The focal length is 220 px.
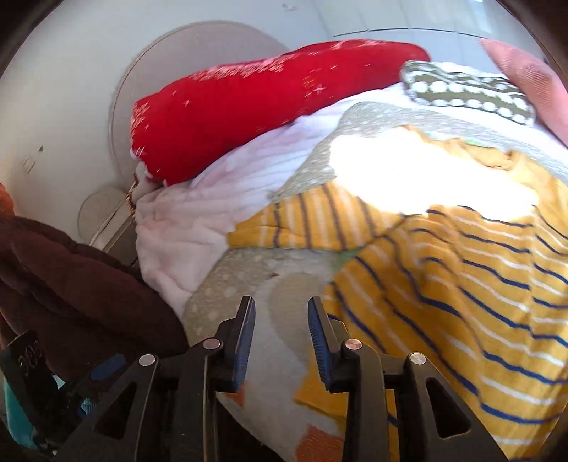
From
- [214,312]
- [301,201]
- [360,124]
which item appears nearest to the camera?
[214,312]

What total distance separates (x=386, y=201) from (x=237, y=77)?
1.708ft

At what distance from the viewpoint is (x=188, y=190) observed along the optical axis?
1.705ft

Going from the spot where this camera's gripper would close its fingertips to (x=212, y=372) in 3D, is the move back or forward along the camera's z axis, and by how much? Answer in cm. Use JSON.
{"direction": "back", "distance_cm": 6.4}

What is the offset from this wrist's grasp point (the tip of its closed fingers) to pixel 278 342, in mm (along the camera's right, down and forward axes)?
(-2, 66, 83)

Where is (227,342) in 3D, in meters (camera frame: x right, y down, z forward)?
(-0.021, 0.040, 0.081)

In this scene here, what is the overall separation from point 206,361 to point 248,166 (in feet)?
1.54

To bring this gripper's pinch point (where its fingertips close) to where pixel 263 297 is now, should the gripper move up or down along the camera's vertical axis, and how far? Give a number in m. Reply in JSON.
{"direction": "down", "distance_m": 0.026}

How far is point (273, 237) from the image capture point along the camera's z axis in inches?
11.77

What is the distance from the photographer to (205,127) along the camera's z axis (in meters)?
0.51

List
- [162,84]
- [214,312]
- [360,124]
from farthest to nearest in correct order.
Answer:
[162,84] → [360,124] → [214,312]

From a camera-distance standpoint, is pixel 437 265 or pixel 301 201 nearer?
pixel 437 265

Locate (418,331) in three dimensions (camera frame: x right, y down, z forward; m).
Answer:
(0.117, 0.073, 0.147)

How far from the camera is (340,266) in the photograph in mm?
236

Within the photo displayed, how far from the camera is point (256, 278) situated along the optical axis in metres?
0.28

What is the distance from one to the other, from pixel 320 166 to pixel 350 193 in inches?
3.82

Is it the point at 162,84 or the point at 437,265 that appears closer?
the point at 437,265

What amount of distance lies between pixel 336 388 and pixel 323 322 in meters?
0.04

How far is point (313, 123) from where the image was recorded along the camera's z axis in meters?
0.51

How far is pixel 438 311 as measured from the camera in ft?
0.45

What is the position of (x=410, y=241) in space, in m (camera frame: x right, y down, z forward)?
(0.139, -0.004, 0.202)

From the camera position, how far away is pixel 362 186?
30.3 cm

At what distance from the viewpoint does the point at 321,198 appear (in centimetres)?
31.8

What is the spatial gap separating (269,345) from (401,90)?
71.8 cm

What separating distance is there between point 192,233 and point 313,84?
1.655ft

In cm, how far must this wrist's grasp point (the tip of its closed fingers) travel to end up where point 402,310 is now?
11.7

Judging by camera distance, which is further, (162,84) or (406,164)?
(162,84)
